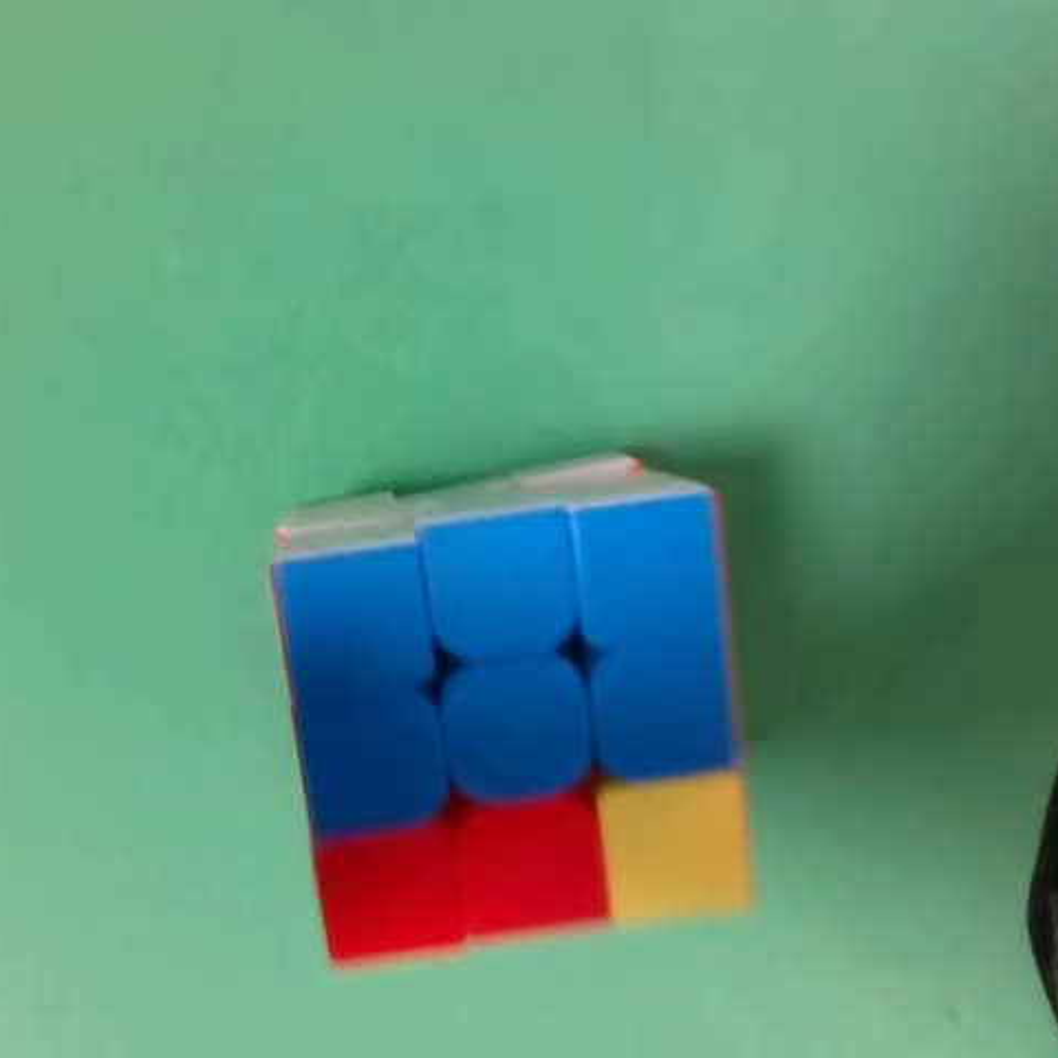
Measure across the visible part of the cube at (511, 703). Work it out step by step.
True span ~ 5.7 cm
Endpoints: (299, 732), (733, 674)
Span in the image = sqrt((733 - 299)**2 + (732 - 674)**2) = 438 px
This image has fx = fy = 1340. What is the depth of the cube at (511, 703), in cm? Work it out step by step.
Depth = focal length * true span / span in the image = 1340 * 5.7 / 438 = 17.4 cm
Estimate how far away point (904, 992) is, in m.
0.241
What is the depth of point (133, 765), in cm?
23.3
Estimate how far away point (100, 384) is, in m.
0.224
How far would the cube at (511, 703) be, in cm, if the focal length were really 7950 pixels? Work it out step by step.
Depth = focal length * true span / span in the image = 7950 * 5.7 / 438 = 103.5 cm
